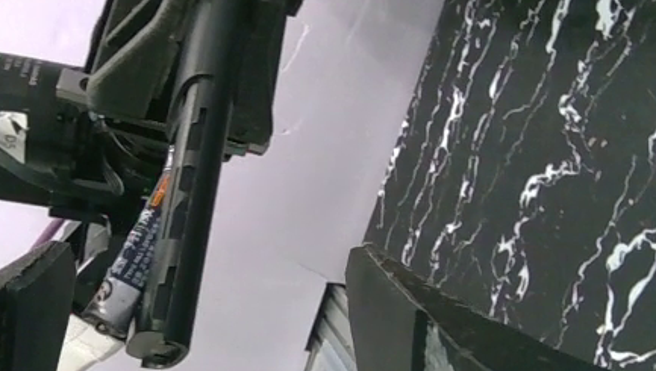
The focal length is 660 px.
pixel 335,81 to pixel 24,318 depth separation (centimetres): 64.4
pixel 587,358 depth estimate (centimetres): 46.9
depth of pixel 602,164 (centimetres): 50.0
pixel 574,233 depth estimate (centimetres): 50.7
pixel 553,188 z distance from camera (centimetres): 53.8
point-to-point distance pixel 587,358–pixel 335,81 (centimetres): 40.7
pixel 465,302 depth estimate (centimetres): 59.8
